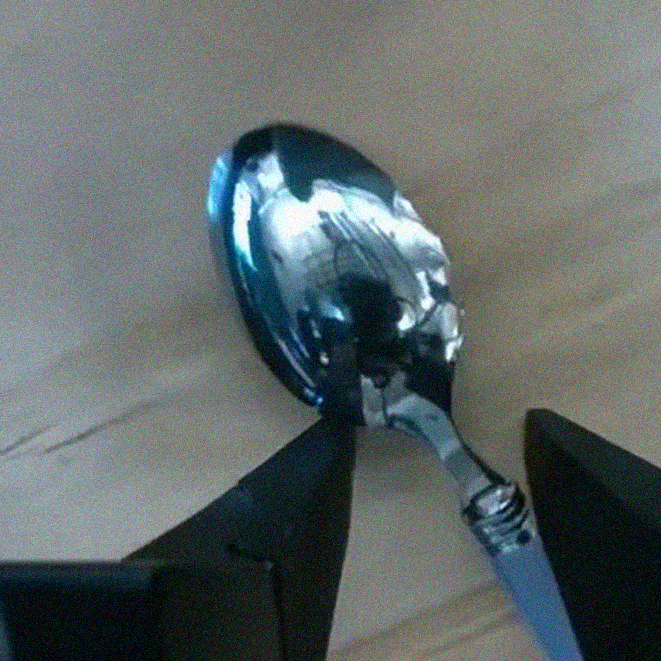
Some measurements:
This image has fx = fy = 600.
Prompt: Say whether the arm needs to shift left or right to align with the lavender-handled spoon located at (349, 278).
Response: left

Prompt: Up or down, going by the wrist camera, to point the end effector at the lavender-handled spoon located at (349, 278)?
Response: up

